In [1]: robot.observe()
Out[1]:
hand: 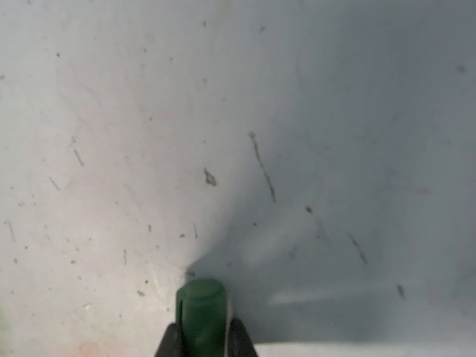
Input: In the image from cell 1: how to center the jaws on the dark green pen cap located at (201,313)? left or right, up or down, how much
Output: 0.0 cm to the right / 1.5 cm up
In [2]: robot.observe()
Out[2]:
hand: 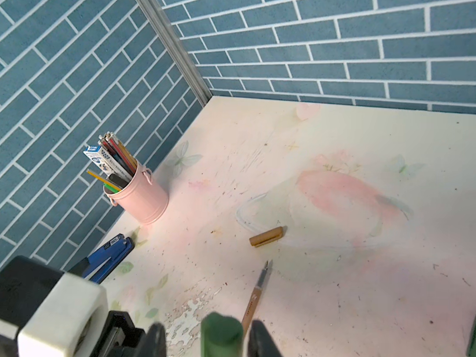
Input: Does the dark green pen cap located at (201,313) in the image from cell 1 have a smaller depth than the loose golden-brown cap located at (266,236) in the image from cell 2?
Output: yes
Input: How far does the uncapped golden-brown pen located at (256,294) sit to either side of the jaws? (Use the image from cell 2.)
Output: 8.5 cm to the right
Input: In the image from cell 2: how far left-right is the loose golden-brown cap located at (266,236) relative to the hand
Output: 11.0 cm to the right
